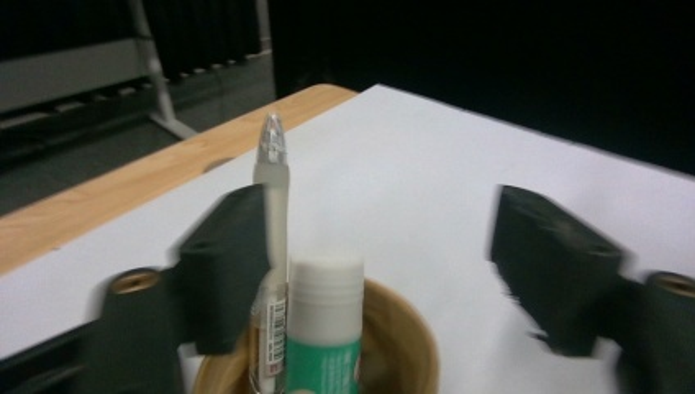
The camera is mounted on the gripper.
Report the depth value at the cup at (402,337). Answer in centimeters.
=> 12.7
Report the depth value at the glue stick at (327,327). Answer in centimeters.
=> 11.0
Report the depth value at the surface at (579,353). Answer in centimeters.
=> 7.3
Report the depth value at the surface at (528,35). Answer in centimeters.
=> 66.7
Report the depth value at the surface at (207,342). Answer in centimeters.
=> 7.2
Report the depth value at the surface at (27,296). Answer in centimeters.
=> 20.9
